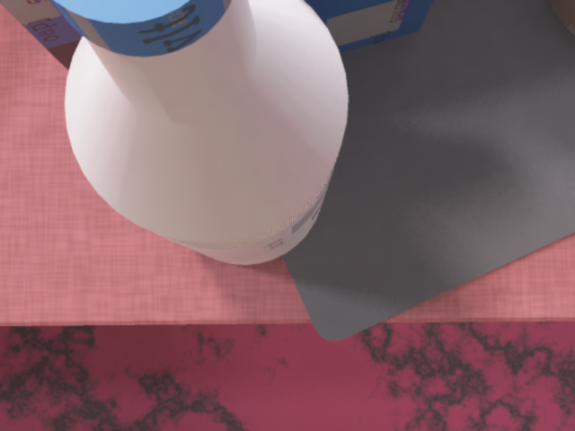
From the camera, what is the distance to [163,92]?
159mm

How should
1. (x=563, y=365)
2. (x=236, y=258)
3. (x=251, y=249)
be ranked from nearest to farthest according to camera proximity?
(x=251, y=249), (x=236, y=258), (x=563, y=365)

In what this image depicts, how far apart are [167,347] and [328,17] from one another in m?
0.945

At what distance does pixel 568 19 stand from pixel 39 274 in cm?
27.9

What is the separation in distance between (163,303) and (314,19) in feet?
0.720

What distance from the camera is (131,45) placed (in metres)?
0.129

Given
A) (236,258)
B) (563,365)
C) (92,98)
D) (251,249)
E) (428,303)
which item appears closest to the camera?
(92,98)

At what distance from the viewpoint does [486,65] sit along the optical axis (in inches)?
16.70

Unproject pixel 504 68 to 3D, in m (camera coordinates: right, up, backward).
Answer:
(0.105, 0.071, -0.424)

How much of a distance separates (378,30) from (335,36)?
0.94 inches

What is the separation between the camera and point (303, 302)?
414mm

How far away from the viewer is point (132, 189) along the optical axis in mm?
216

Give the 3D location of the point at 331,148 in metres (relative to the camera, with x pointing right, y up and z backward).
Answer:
(0.012, 0.018, -0.229)

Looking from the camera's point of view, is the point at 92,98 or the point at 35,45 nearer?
the point at 92,98

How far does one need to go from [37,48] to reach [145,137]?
0.863ft

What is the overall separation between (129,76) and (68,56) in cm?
17.9

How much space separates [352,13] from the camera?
366 mm

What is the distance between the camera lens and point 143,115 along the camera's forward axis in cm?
18.3

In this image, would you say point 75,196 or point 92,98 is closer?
point 92,98

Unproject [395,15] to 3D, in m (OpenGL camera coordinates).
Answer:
(0.048, 0.088, -0.387)

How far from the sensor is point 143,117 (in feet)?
0.603

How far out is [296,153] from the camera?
0.213 meters

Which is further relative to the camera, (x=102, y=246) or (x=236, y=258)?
(x=102, y=246)
